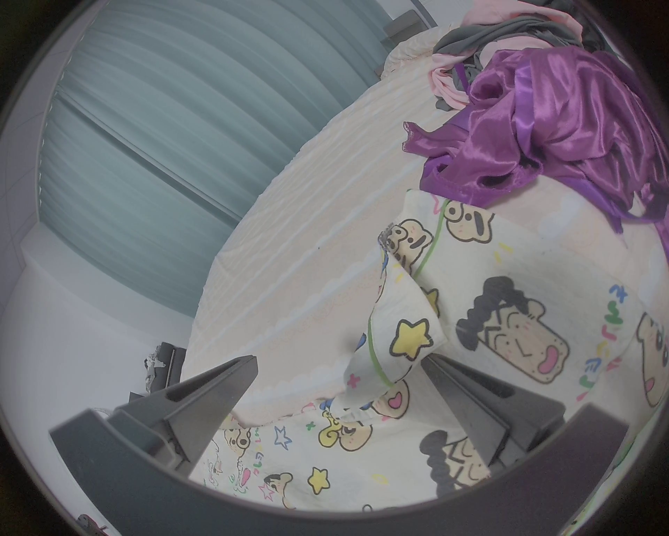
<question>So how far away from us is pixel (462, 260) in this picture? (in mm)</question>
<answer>Maybe 94mm.</answer>
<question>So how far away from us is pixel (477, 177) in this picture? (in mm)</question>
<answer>Maybe 94mm.</answer>
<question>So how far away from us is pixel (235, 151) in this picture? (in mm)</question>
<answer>Maybe 908mm.</answer>
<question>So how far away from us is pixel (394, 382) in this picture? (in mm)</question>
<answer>Maybe 84mm.</answer>
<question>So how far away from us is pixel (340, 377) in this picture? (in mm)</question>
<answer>Maybe 127mm.</answer>
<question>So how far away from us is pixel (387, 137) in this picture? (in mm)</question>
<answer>Maybe 254mm.</answer>
